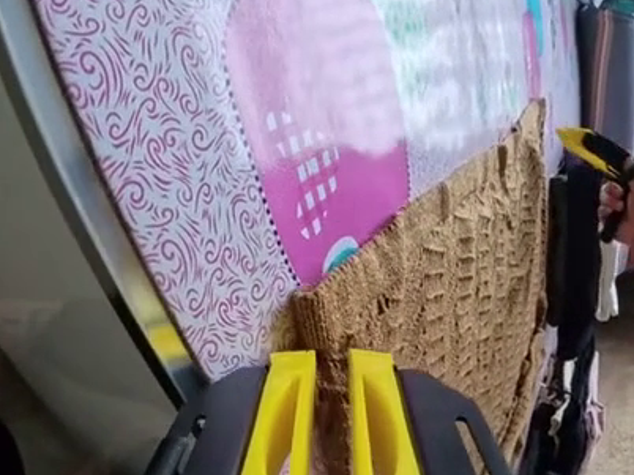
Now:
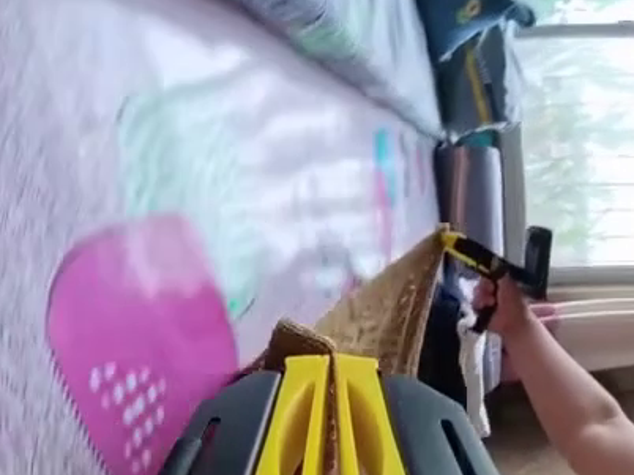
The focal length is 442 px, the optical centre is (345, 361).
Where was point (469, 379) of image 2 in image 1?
[604, 260]
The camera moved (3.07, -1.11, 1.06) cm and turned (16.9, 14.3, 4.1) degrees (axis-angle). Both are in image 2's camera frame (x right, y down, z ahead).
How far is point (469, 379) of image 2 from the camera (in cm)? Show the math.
Same point in image 1: (604, 260)
Lens distortion: too large to triangulate
Depth ≈ 65.9 cm
